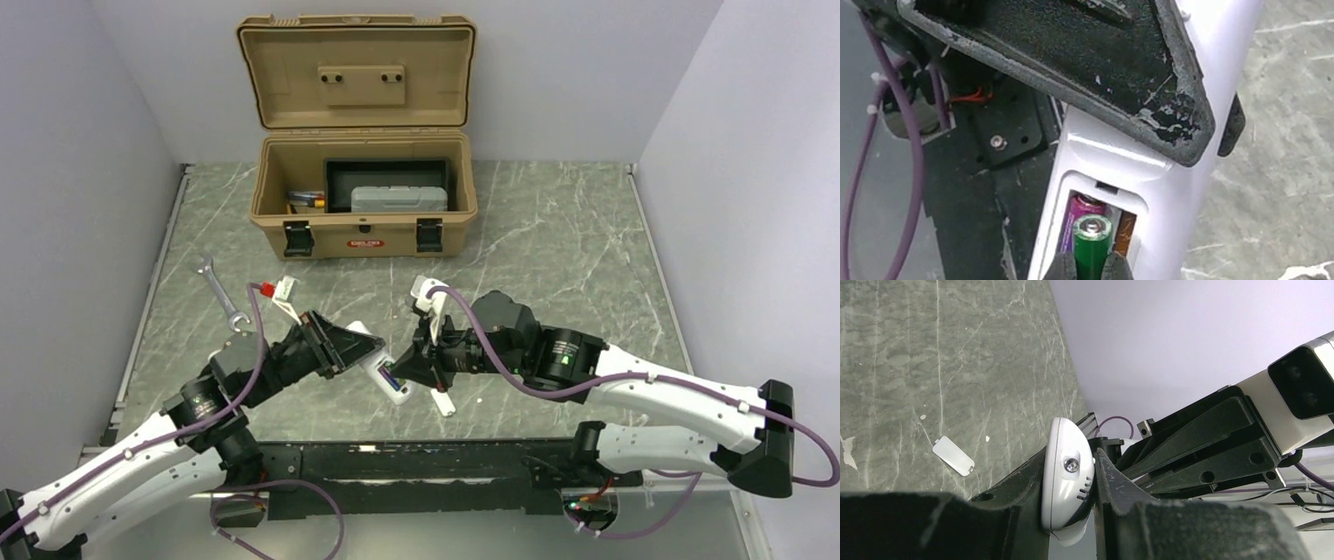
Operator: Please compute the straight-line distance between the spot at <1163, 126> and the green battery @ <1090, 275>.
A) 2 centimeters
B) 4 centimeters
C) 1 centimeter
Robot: B) 4 centimeters
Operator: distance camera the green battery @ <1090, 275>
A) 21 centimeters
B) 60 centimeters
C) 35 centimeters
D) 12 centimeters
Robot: D) 12 centimeters
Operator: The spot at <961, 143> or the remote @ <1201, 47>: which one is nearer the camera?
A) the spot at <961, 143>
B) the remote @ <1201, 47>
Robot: B) the remote @ <1201, 47>
